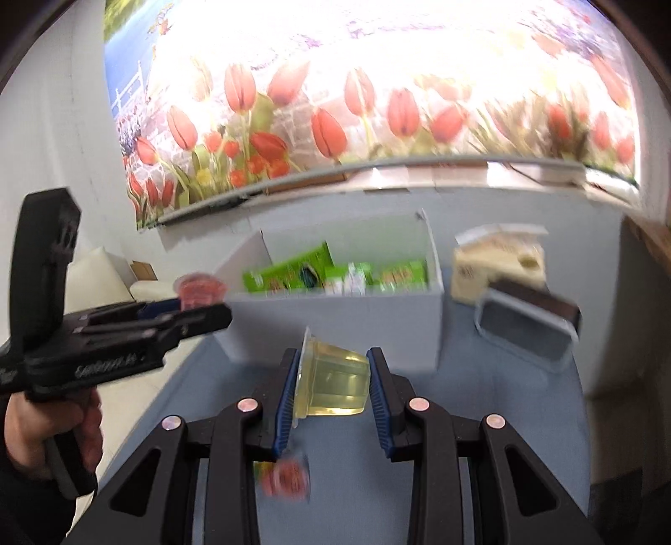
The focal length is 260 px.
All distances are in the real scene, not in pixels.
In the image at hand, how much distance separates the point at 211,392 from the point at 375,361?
30.1cm

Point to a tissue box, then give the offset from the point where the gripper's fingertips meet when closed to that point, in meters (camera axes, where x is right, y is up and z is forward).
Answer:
(499,267), offset (0.213, 0.065, 0.148)

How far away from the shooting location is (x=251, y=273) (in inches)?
15.57

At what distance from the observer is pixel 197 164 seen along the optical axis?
52.6cm

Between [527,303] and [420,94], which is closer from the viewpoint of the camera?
[527,303]

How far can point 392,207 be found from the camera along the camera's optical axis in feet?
1.591

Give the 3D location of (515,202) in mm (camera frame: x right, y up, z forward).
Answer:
(349, 166, 375)

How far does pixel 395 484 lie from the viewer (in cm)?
17.8

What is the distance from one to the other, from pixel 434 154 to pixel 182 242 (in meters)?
0.816

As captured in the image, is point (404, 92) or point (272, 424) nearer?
point (272, 424)

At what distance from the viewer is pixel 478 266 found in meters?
0.297

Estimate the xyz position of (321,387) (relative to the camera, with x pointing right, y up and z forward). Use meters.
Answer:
(-0.004, -0.040, 0.101)

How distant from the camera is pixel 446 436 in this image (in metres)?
0.060

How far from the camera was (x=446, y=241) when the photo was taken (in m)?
0.479

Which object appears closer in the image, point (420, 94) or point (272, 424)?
point (272, 424)

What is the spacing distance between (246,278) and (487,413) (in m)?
0.380

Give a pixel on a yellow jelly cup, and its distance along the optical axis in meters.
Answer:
(333,383), 0.101 meters

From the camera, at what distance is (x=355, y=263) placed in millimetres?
440

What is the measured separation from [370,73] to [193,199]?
0.521 metres
